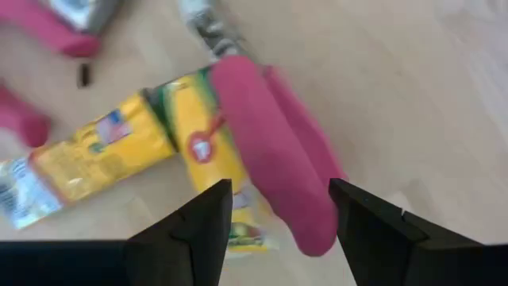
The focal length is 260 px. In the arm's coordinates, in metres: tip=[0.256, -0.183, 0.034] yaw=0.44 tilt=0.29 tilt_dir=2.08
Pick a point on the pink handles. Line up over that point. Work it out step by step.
Pink handles: pixel (305, 222)
Spot straight below the gripper: (280, 187)
Error right in the picture ≈ 0.008 m
Error up in the picture ≈ -0.008 m
Picture right, in the arm's axes = (cos(yaw), sin(yaw)) = (cos(0.44), sin(0.44)) = (0.905, 0.426)
Picture up, in the arm's axes = (-sin(yaw), cos(yaw)) = (-0.426, 0.905)
Move = error right · picture right + error up · picture up = 0.008 · (0.905, 0.426) + (-0.008) · (-0.426, 0.905) = (0.011, -0.004) m
Goal = tip + move = (0.256, -0.183) + (0.011, -0.004) = (0.267, -0.187) m
Length of the move = √(0.011² + (-0.004)²) = 0.012 m
Lined up before moving (within 0.02 m)? 0.012 < 0.02, so yes
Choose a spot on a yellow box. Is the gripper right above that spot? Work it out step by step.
Yellow box: pixel (103, 151)
Spot straight below the gripper: (280, 187)
Error right in the picture ≈ -0.085 m
Error up in the picture ≈ 0.014 m
Picture right, in the arm's axes = (cos(yaw), sin(yaw)) = (cos(0.44), sin(0.44)) = (0.905, 0.426)
Picture up, in the arm's axes = (-sin(yaw), cos(yaw)) = (-0.426, 0.905)
Move = error right · picture right + error up · picture up = -0.085 · (0.905, 0.426) + 0.014 · (-0.426, 0.905) = (-0.083, -0.024) m
Goal = tip + move = (0.256, -0.183) + (-0.083, -0.024) = (0.173, -0.207) m
Length of the move = √((-0.083)² + (-0.024)²) = 0.086 m
Lined up (within 0.02 m)? 0.086 ≥ 0.02, so no
